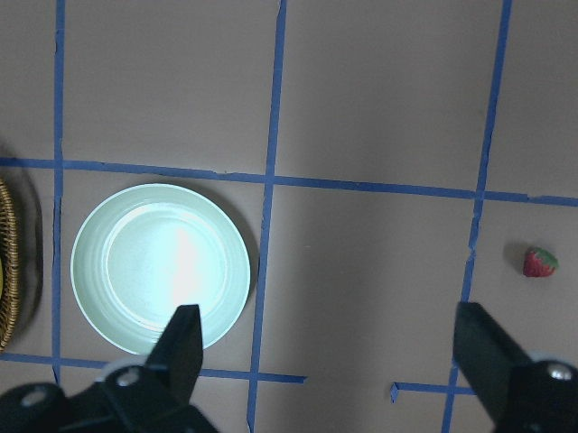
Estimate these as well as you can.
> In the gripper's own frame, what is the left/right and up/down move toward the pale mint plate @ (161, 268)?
To center the pale mint plate @ (161, 268) on the tool axis, the gripper moves 17.3 centimetres to the left and 8.8 centimetres down.
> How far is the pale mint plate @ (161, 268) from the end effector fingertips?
The pale mint plate @ (161, 268) lies roughly 36.4 centimetres from the fingertips.
